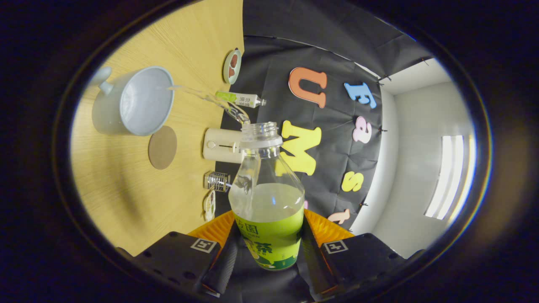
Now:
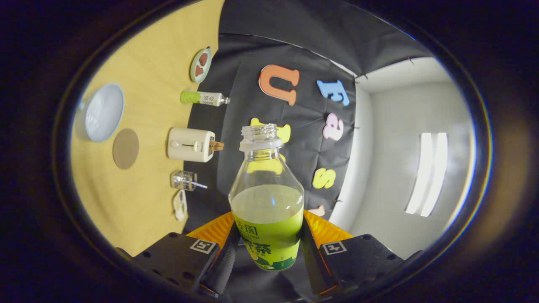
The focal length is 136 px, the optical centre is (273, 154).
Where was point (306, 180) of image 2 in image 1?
[335, 183]
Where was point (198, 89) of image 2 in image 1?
[231, 90]
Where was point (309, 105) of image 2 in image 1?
[338, 108]
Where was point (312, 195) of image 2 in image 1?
[340, 199]
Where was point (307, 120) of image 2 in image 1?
[337, 122]
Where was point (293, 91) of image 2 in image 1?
[322, 94]
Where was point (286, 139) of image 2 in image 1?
[317, 142]
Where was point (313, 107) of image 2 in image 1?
[342, 109]
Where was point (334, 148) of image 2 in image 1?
[363, 151]
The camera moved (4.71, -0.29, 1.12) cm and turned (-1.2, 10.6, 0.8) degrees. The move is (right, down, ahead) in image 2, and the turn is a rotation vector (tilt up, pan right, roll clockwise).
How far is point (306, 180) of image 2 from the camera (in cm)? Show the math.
In image 1: (335, 183)
Lens distortion: too large to triangulate
Depth ~ 101.4 cm
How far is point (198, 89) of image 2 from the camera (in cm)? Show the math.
In image 1: (231, 90)
Lens distortion: too large to triangulate
Depth ~ 59.2 cm
